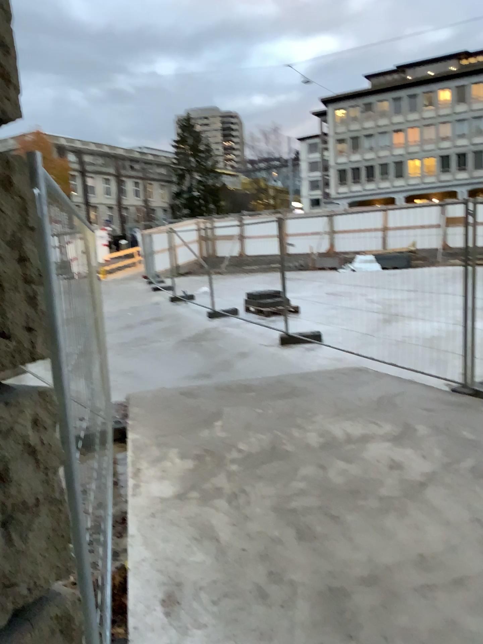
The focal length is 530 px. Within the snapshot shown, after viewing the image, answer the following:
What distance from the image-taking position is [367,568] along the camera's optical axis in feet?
7.70

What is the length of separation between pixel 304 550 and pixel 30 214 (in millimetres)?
2055

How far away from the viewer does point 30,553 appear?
3.81 ft

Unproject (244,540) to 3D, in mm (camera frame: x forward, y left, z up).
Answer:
(2623, -18, -1110)

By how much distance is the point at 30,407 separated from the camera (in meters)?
1.13

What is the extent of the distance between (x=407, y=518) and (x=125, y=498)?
5.45 feet

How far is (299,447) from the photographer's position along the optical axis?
153 inches

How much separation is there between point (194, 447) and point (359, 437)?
1.26 m

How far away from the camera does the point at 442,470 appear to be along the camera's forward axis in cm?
334

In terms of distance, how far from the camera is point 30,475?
1.15m

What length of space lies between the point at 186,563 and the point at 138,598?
0.29 m

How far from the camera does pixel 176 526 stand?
2.84 meters

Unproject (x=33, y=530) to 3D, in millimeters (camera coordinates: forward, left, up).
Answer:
(1174, 457, -475)

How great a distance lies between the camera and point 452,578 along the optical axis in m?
2.23

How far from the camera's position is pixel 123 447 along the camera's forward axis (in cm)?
427

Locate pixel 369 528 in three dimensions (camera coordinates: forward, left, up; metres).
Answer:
(2.69, -0.65, -1.08)

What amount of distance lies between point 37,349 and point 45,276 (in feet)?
0.64
